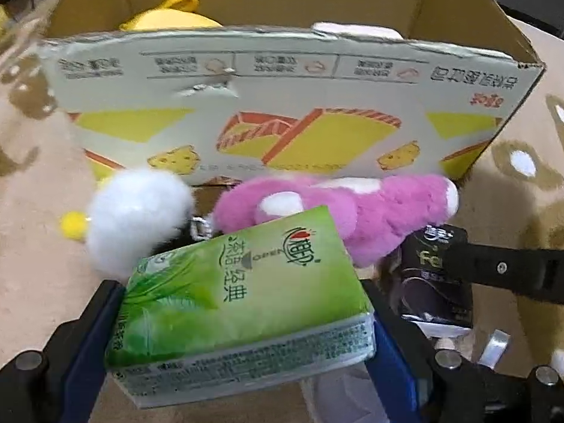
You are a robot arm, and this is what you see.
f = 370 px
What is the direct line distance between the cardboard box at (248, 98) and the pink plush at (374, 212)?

7.6 cm

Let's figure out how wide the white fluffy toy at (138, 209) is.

5.8 cm

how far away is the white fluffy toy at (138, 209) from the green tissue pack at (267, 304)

9.4 cm

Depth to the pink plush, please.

16.0 cm

